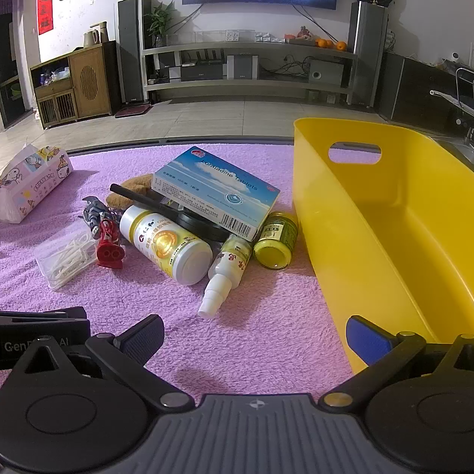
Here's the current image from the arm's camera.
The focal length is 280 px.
If the brown plush keychain were knocked directly away from the white spray bottle @ (227, 269), would it slide toward the left or right edge of the picture?
Answer:
Left
Viewing this photo on a small screen that starts at the top and scrolls down, which of the brown plush keychain or the white spray bottle @ (227, 269) comes into view first?
Answer:
The brown plush keychain
If you index the photo as a matrix with rows counted from the top, does the white spray bottle @ (227, 269) sit in a later row than the brown plush keychain?
Answer:
Yes
Of the right or left border of the picture, which does the yellow bin @ (412, 243) sit nearer to?
Answer:
Right
If this photo were printed and then turned round through a half circle, which side would the yellow bin @ (412, 243) be on, left or right?
Answer:
Left
Suppose the brown plush keychain gets bumped rightward in the photo. Does that move it toward the centre?
Answer:
Yes
